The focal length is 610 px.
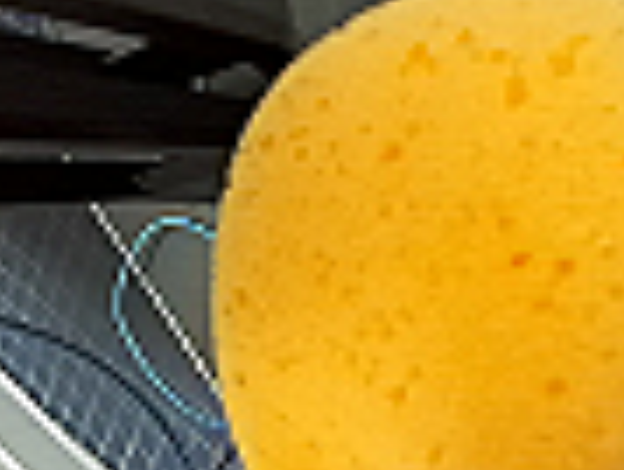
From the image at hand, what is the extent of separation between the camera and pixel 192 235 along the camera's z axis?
0.54 metres

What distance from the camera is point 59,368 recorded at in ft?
3.79

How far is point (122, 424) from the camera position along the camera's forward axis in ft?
3.56

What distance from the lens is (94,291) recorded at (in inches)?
42.57

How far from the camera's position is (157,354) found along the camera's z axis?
41.07 inches
